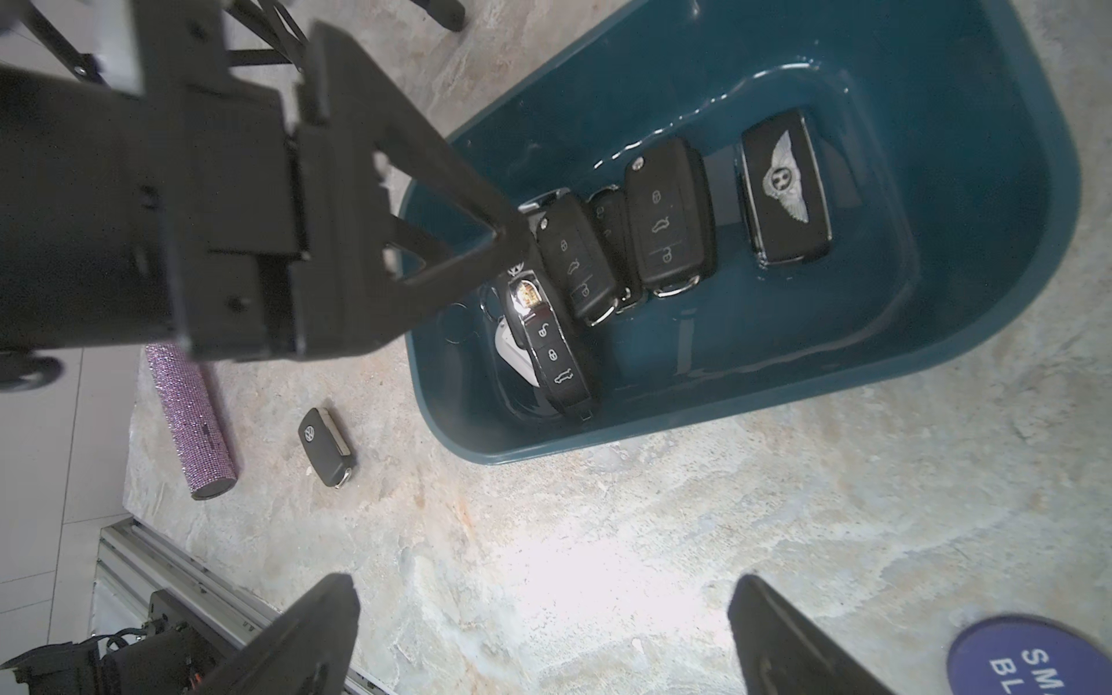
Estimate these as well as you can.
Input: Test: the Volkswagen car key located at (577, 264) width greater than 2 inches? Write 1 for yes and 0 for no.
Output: 0
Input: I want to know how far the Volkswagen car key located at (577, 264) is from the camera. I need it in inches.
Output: Estimated at 8 inches.
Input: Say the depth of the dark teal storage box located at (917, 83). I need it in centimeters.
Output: The camera is 15 centimeters from the dark teal storage box located at (917, 83).
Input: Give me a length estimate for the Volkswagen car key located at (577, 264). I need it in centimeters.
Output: Approximately 7 centimeters.
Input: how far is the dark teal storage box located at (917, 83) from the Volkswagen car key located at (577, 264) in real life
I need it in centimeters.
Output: 15 centimeters or so.
